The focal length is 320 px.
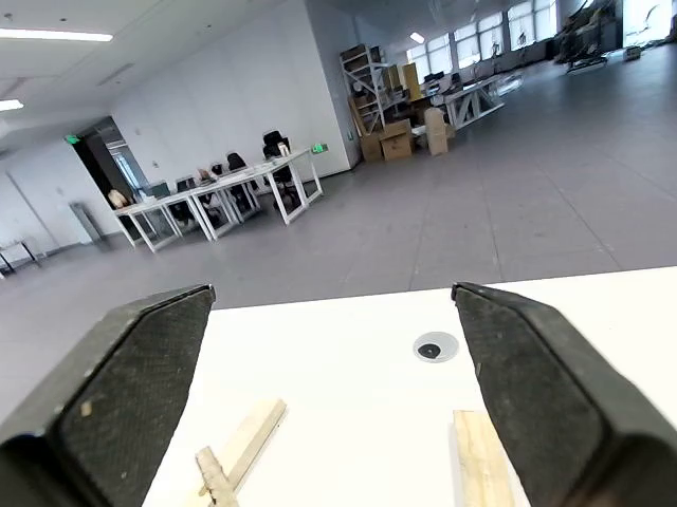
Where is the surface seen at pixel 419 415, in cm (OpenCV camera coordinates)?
(8.6, 14.7, 33.1)

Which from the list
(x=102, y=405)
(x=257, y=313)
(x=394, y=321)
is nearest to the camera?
(x=102, y=405)

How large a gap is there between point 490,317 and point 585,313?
396mm

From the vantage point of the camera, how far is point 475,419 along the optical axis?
29.0 centimetres

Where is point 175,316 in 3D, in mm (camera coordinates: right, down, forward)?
(-40, 11, 79)

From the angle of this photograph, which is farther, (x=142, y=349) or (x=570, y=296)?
(x=570, y=296)

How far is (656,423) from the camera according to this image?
44 mm

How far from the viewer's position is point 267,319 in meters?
0.596

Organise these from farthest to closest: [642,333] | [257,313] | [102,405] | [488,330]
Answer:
[257,313], [642,333], [488,330], [102,405]

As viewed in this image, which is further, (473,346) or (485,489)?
(485,489)

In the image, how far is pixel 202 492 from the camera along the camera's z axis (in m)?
0.305

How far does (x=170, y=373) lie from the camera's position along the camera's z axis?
0.076 meters

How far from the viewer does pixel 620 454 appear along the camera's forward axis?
0.045 meters

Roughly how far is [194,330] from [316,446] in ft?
0.973

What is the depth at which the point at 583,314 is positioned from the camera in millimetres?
379

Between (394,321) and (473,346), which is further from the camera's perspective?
(394,321)

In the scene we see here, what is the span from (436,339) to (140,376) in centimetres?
39.7

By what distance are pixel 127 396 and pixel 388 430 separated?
1.023 feet

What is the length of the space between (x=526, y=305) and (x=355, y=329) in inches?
16.84

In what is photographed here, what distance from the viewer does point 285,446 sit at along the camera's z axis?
34.7 centimetres

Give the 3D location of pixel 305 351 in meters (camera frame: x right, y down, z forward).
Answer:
(-0.046, 0.119, 0.485)

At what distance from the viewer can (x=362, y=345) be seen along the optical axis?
454 mm
